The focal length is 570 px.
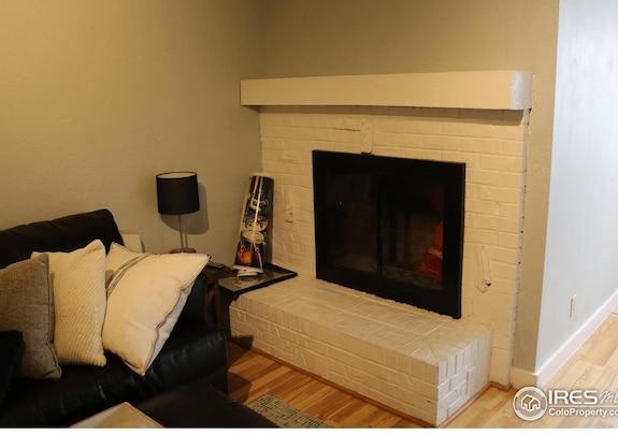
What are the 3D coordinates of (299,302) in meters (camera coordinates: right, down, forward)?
(-0.05, 0.48, 3.19)

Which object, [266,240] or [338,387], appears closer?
[338,387]

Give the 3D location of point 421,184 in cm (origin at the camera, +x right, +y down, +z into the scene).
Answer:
(59, -17, 297)

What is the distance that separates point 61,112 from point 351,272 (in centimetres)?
180

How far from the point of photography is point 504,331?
2.78m

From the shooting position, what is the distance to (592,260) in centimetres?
327

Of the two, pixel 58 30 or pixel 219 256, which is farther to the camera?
pixel 219 256

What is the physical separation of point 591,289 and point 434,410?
1.44 meters

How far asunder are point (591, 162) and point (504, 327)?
99cm

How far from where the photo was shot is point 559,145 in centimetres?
259

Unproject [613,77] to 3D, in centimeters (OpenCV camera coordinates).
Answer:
(163, -75, 308)

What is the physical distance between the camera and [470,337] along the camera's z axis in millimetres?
2712

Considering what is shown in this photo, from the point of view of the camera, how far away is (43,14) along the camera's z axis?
2.68 m

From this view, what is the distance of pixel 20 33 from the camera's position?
262 centimetres

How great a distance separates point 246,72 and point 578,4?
1.94 m

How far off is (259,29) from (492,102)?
177cm

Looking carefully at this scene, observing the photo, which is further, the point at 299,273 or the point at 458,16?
the point at 299,273

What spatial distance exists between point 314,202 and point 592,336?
182 cm

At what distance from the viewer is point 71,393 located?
202 cm

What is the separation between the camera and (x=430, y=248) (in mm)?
3023

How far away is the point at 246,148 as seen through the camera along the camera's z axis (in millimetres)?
3717
